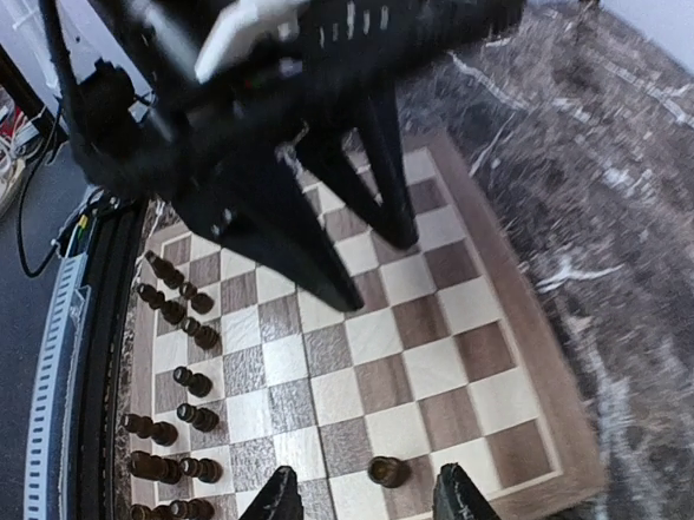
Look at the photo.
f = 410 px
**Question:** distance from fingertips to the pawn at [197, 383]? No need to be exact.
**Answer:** 181 millimetres

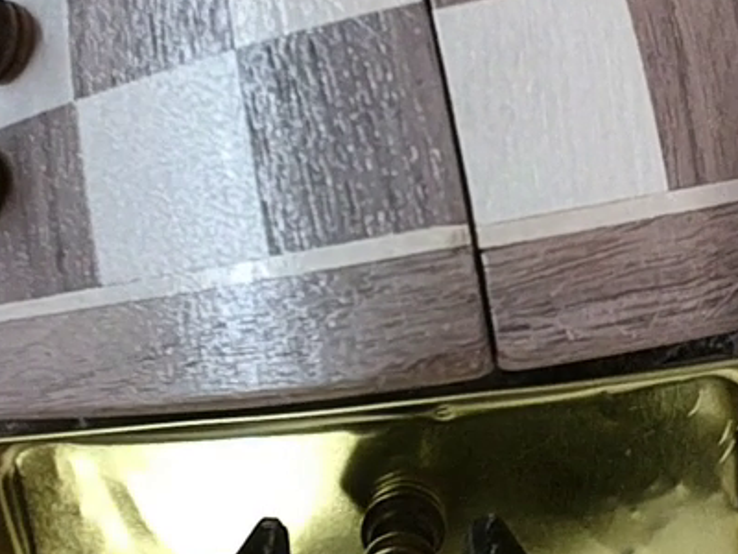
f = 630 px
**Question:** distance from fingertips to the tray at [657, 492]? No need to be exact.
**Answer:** 53 millimetres

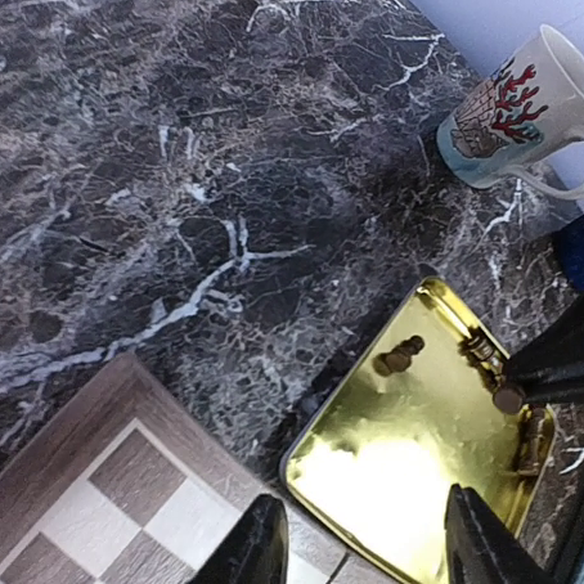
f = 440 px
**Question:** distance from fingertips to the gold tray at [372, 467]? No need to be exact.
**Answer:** 158 millimetres

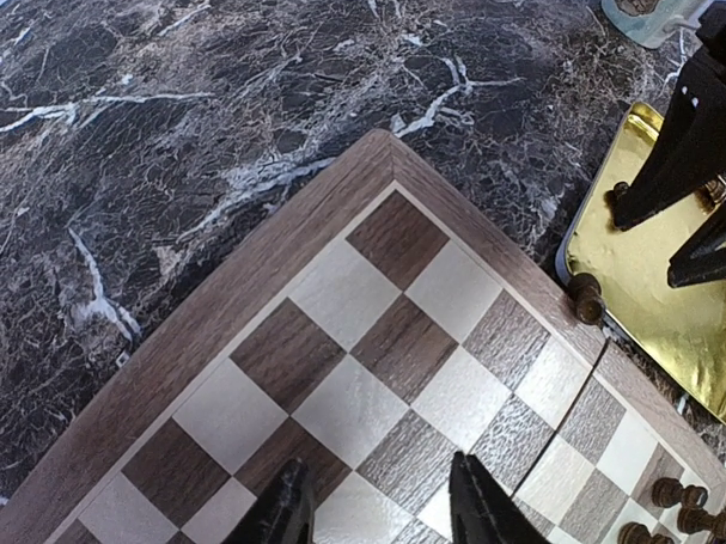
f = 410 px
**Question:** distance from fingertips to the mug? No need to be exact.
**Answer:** 399 millimetres

